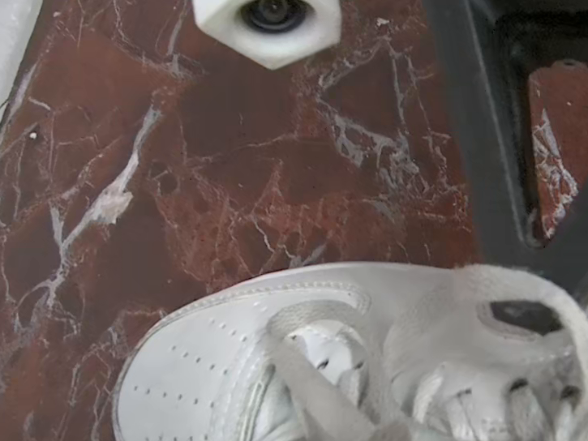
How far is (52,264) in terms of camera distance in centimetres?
32.8

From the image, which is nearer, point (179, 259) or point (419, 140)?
point (419, 140)

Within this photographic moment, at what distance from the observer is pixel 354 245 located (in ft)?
0.802

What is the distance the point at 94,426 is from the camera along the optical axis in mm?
280

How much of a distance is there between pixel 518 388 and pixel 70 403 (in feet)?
0.802

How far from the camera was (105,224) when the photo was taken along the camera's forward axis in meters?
0.320

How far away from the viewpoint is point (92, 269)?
313mm

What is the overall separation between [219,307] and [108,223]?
0.135m

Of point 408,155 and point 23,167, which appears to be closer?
point 408,155

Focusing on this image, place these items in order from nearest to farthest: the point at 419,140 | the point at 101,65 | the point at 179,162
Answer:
the point at 419,140 → the point at 179,162 → the point at 101,65

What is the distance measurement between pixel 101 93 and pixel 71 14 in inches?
2.70

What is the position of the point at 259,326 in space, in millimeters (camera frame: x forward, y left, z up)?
(182, 9, -32)

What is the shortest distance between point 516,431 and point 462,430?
0.037 feet

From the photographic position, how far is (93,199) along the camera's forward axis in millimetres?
330

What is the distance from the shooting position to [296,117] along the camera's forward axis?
0.930 feet

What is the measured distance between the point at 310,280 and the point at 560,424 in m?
0.113

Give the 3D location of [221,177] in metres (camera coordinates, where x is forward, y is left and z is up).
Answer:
(0.293, 0.033, 0.019)

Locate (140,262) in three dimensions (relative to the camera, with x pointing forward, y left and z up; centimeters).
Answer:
(30.0, 7.2, -2.1)

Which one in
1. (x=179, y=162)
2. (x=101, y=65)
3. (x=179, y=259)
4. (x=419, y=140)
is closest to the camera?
(x=419, y=140)

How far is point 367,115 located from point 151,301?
0.134 meters

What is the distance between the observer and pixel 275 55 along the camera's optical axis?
166 mm

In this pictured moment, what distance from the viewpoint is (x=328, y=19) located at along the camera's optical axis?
15.5 cm

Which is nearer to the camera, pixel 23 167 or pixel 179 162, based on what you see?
pixel 179 162
